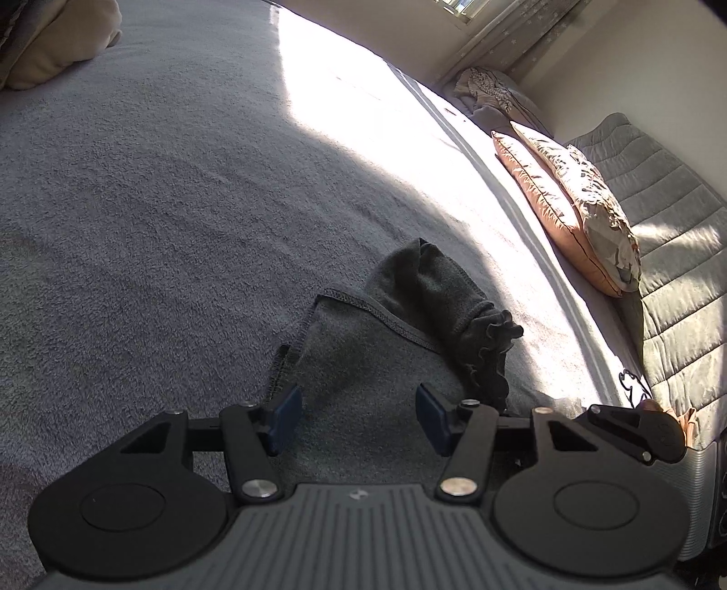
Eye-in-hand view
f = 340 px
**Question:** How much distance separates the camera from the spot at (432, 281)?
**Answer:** approximately 28.0 centimeters

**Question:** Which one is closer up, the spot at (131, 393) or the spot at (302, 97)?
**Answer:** the spot at (131, 393)

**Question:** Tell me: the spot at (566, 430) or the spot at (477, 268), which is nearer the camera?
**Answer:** the spot at (566, 430)

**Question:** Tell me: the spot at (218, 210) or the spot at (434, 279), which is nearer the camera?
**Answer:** the spot at (218, 210)

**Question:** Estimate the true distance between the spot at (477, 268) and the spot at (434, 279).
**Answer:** approximately 17.2 centimeters

